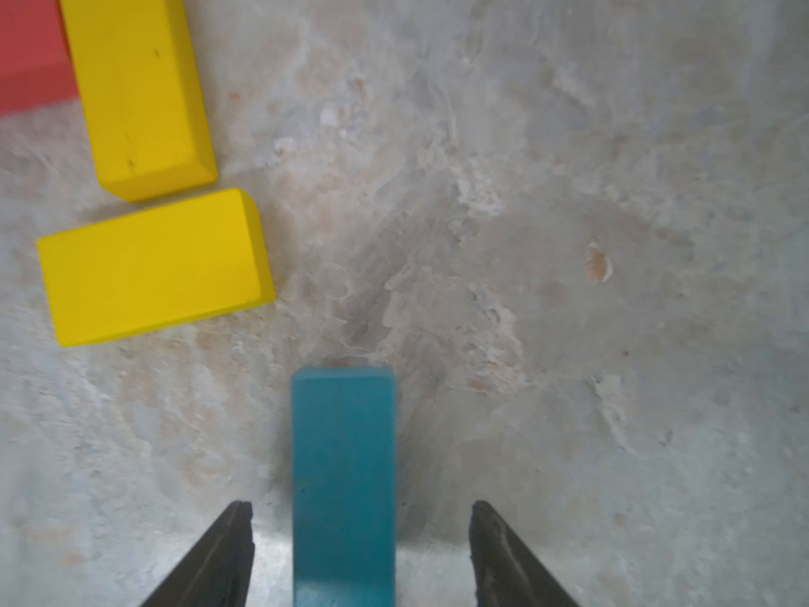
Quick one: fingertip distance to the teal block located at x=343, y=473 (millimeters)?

12 millimeters

